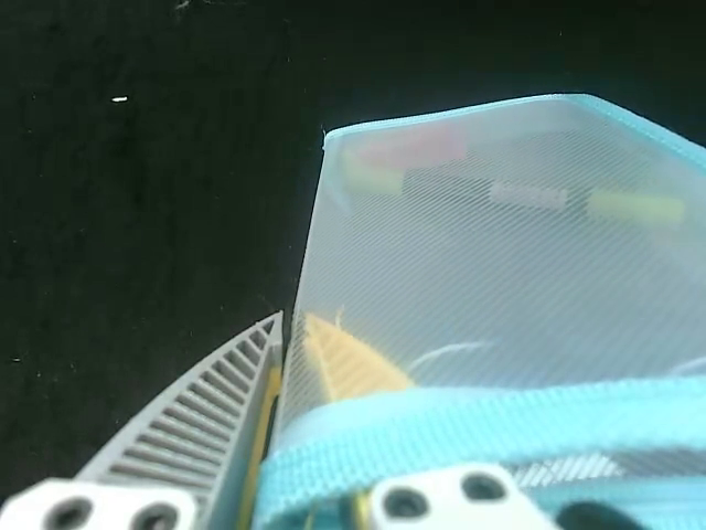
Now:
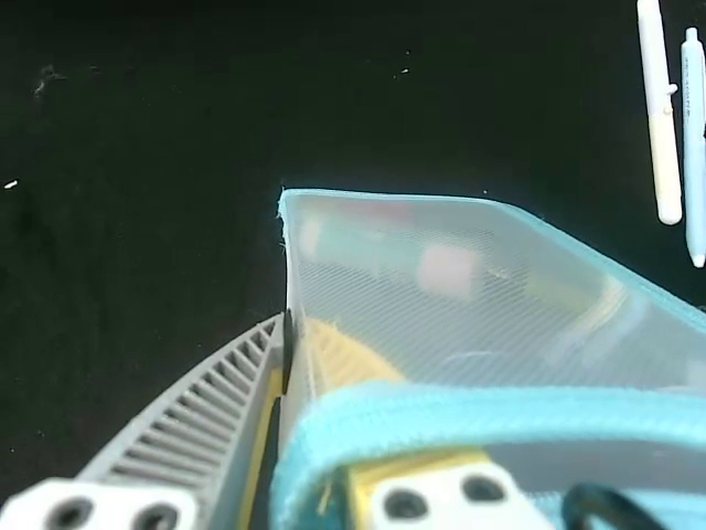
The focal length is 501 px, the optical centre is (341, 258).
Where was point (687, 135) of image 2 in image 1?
out of view
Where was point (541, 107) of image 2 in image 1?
out of view
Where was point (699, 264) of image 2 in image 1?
out of view
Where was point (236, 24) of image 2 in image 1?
out of view
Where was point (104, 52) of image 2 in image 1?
out of view
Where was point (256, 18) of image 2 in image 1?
out of view
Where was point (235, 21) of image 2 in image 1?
out of view
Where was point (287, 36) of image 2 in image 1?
out of view
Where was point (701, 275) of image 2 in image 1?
out of view
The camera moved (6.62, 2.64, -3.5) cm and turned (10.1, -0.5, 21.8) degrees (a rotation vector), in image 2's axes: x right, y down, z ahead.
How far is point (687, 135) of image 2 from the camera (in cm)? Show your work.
Same point in image 1: out of view, so can't triangulate
Depth by eye ≈ 29.7 cm
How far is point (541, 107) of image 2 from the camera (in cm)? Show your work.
Same point in image 1: out of view, so can't triangulate
Depth by eye ≈ 30.3 cm
